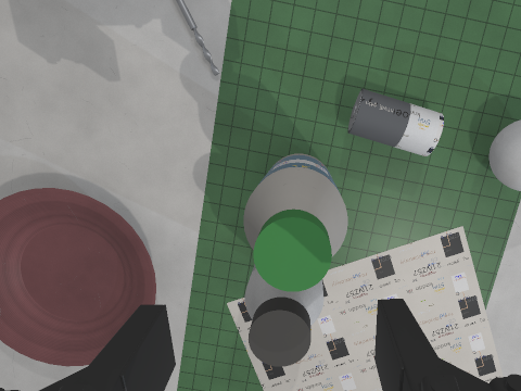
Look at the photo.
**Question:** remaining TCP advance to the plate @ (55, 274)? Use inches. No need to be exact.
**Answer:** 7 inches

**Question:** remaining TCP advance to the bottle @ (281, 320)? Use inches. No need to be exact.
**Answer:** 2 inches

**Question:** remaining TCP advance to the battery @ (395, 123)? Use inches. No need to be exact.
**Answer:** 6 inches

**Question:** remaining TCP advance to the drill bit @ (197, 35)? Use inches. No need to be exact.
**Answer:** 8 inches

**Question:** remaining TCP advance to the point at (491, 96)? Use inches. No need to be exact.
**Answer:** 8 inches

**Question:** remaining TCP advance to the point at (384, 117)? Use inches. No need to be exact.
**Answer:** 6 inches

